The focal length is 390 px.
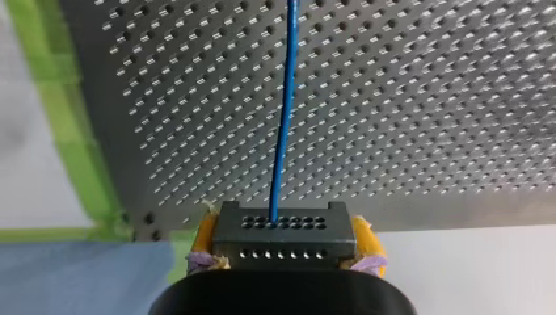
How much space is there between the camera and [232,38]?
1.086ft

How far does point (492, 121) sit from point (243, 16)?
25.9 cm

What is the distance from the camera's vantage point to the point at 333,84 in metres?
0.360

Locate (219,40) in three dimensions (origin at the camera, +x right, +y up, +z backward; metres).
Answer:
(-0.050, 0.108, -0.332)

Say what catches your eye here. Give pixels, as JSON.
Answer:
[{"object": "blue cable", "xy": [285, 118]}, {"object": "connector", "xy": [285, 253]}]

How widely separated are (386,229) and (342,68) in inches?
8.87

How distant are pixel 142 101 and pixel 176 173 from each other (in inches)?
3.51

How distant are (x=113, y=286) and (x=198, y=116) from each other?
0.350 m

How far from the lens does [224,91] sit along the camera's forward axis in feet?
1.189

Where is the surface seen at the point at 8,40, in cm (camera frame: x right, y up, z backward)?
(-22.8, 10.8, -33.1)

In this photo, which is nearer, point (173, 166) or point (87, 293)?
point (173, 166)

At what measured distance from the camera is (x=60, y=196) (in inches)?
17.61

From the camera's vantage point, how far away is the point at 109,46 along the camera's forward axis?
0.335 meters

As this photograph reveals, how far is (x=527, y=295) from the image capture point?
60.7 cm

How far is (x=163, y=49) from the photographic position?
340 mm

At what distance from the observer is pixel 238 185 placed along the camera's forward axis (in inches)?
17.22

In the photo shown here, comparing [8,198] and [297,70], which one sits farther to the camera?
[8,198]

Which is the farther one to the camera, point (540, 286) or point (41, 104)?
point (540, 286)
